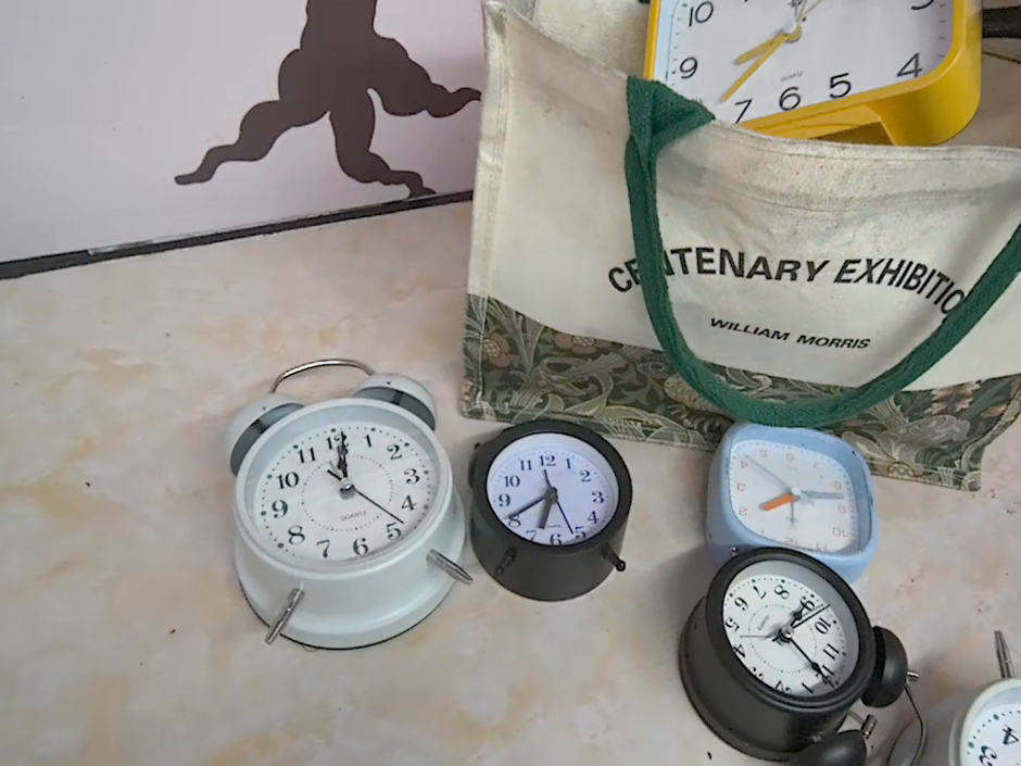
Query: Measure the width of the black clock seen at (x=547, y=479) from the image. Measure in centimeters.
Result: Measured across, the black clock seen at (x=547, y=479) comes to 8.3 cm.
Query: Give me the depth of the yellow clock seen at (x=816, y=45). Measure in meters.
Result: The camera is separated from the yellow clock seen at (x=816, y=45) by 0.320 m.
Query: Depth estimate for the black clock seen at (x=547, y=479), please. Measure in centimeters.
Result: From the viewpoint of this photo, the black clock seen at (x=547, y=479) is 39.7 cm away.
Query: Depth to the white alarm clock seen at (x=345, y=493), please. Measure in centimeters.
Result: Relative to the camera, the white alarm clock seen at (x=345, y=493) sits at a depth of 35.9 cm.
